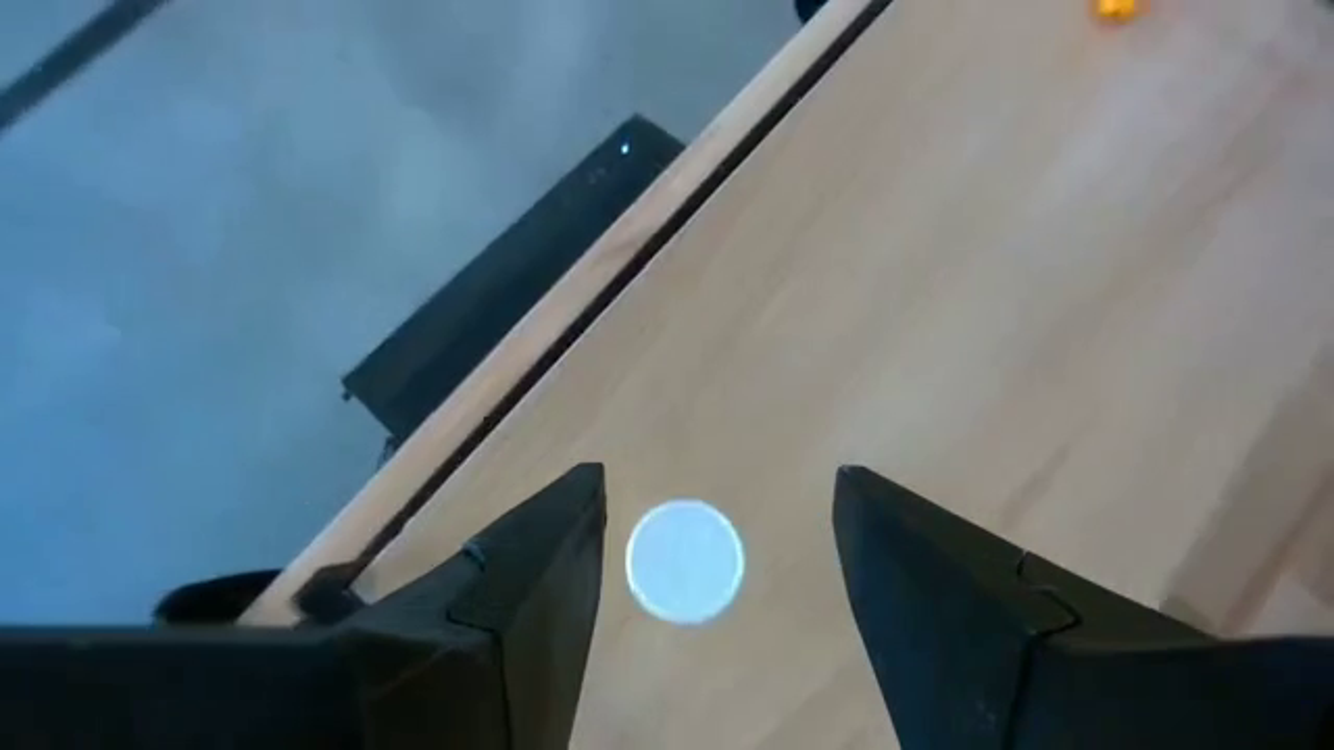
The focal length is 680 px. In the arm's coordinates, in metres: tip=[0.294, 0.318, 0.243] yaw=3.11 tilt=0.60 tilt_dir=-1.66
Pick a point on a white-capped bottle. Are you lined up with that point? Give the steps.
White-capped bottle: at (684, 561)
Going straight down, the gripper lands at: (709, 514)
Offset right in the image ≈ -0.006 m
Offset up in the image ≈ -0.010 m
Image right, in the arm's axes = (cos(yaw), sin(yaw)) = (cos(3.11), sin(3.11)) = (-1.000, 0.032)
Image up, in the arm's axes = (-sin(yaw), cos(yaw)) = (-0.032, -1.000)
Move = offset right × image right + offset up × image up = -0.006 × (-1.000, 0.032) + (-0.010) × (-0.032, -1.000) = (0.006, 0.010) m
Goal = tip + move = (0.294, 0.318) + (0.006, 0.010) = (0.300, 0.328) m
Length of the move = √(0.006² + 0.010²) = 0.012 m
Lined up (within 0.02 m)? 0.012 < 0.02, so yes
